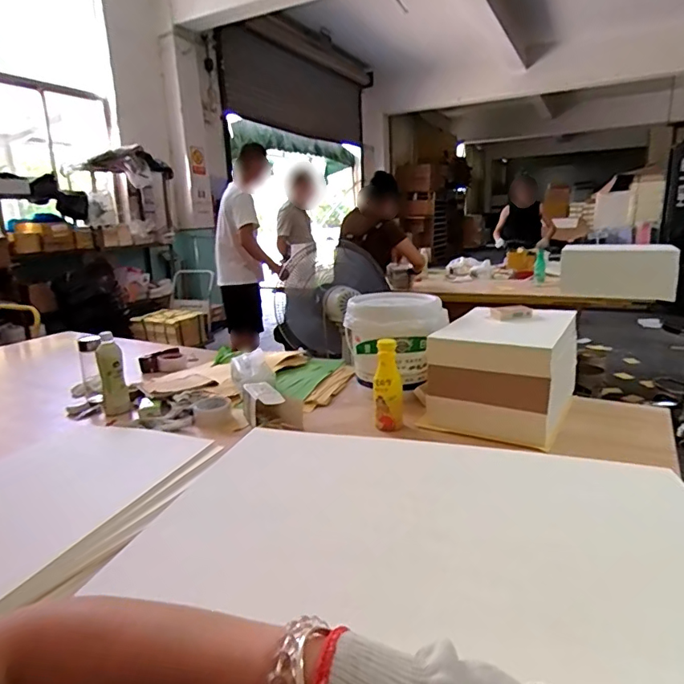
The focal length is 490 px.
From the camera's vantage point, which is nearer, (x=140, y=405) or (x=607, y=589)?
(x=607, y=589)

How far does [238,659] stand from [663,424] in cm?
110.6

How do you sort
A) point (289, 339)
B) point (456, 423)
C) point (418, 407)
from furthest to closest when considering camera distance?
point (289, 339) > point (418, 407) > point (456, 423)

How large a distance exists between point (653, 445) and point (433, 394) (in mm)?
453

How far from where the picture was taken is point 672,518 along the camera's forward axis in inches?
18.45

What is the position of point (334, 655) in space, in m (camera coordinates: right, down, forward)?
(-0.004, 0.150, 0.236)

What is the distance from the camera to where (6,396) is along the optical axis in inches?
57.45

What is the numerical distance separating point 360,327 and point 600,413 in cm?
60.0

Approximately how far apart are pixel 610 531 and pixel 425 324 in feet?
2.370

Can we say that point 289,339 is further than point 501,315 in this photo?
Yes

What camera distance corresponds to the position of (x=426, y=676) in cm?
23.2

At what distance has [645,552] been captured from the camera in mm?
466

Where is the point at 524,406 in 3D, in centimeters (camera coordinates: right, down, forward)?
(37.5, 13.3, 101.1)

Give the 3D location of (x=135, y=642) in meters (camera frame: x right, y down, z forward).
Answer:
(-0.106, 0.155, 0.254)

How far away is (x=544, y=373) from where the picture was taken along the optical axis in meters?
0.962

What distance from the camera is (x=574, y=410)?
116.9 centimetres

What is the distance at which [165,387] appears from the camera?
139.5 cm

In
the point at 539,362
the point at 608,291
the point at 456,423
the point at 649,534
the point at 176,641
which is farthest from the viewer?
the point at 608,291

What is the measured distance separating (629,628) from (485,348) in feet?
2.037

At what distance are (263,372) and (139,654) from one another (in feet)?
3.397

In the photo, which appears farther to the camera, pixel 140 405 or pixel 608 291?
pixel 608 291

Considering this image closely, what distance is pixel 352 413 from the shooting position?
1239mm

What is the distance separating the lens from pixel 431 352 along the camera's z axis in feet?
3.596
